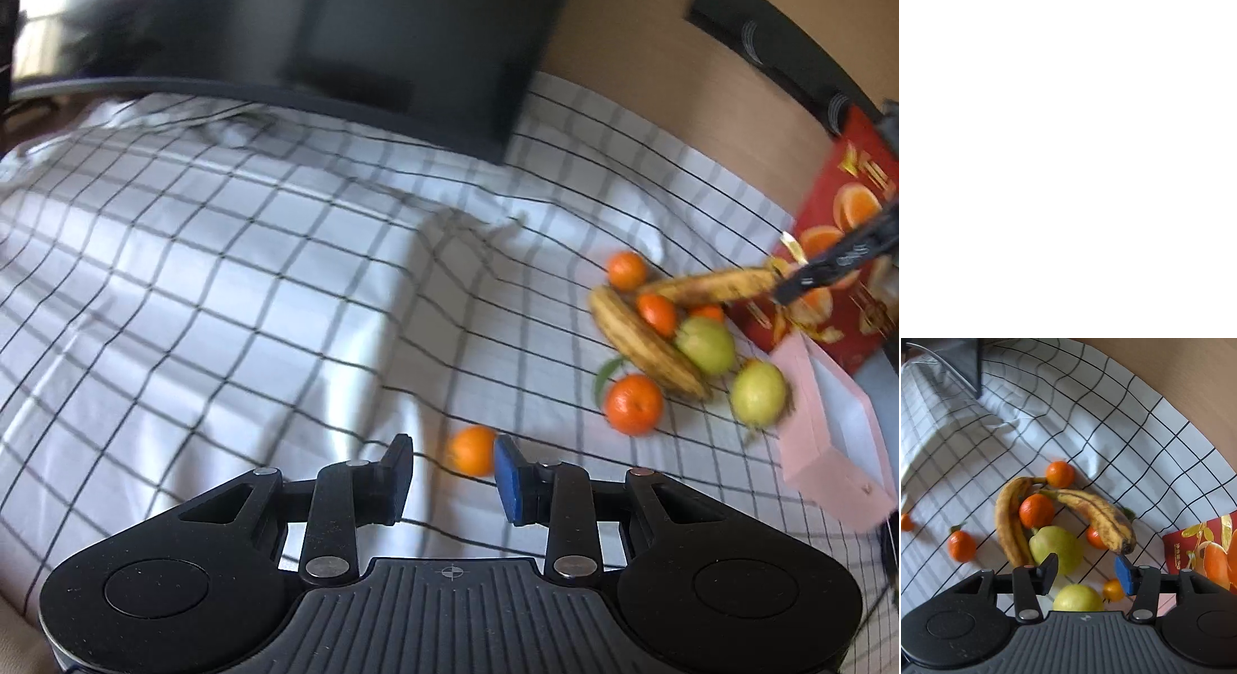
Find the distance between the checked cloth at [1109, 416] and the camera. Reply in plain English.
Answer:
I'd estimate 26 centimetres.
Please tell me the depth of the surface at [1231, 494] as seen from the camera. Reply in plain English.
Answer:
About 20 centimetres.
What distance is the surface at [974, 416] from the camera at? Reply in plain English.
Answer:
Its depth is about 29 centimetres.
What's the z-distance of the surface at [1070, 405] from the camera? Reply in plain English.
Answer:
Roughly 26 centimetres.
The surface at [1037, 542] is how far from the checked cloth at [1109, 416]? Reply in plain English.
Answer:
20 centimetres
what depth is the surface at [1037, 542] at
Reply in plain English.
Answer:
Approximately 23 centimetres.
